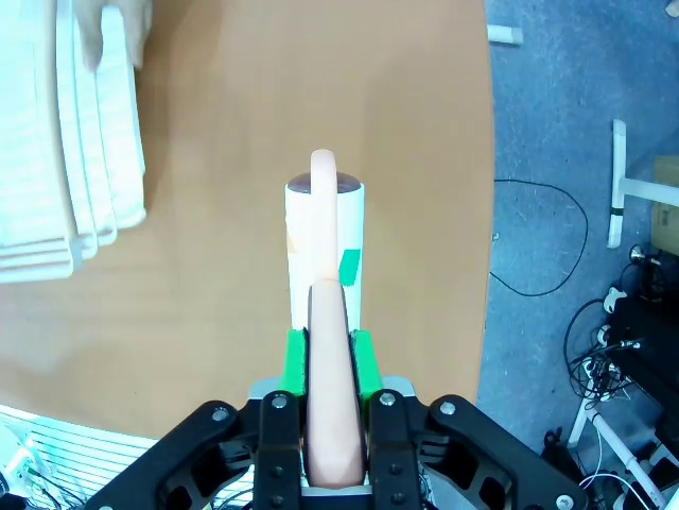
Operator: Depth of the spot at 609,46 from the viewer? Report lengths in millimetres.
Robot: The distance from the camera to the spot at 609,46 is 1068 millimetres.
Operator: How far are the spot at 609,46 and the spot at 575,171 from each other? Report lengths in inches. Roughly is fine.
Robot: Taking depth into account, the spot at 609,46 and the spot at 575,171 are 22 inches apart.
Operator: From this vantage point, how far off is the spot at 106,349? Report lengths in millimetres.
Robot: The estimated depth of the spot at 106,349 from the camera is 444 millimetres.
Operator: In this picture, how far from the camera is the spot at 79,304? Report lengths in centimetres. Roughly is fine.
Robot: The estimated depth of the spot at 79,304 from the camera is 43 centimetres.
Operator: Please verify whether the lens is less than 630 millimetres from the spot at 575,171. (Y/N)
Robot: N
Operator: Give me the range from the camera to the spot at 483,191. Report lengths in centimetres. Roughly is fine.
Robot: The camera is separated from the spot at 483,191 by 38 centimetres.
